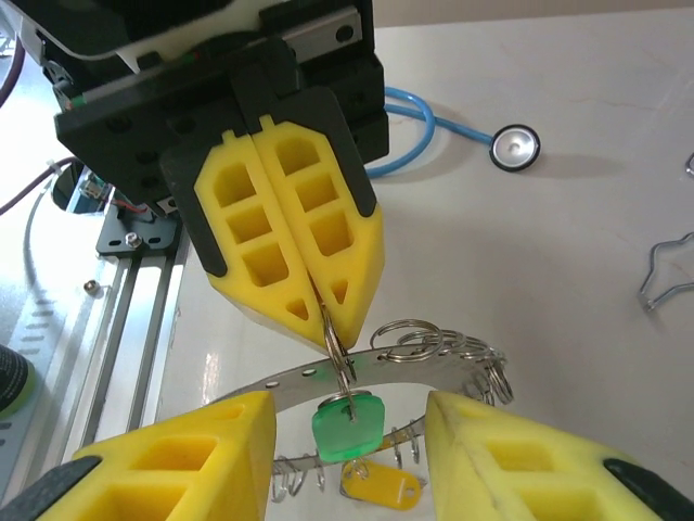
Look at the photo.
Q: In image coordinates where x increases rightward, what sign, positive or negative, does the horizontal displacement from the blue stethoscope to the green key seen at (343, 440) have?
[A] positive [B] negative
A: B
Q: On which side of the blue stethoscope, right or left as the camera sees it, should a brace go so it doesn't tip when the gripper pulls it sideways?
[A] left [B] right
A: A
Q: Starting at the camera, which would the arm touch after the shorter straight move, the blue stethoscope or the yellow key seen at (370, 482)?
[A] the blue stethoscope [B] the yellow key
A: B
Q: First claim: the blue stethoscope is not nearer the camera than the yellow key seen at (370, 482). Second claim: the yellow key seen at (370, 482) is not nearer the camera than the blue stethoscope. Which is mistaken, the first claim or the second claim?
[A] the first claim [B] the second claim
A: B
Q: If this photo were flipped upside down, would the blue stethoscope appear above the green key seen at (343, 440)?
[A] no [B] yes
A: A
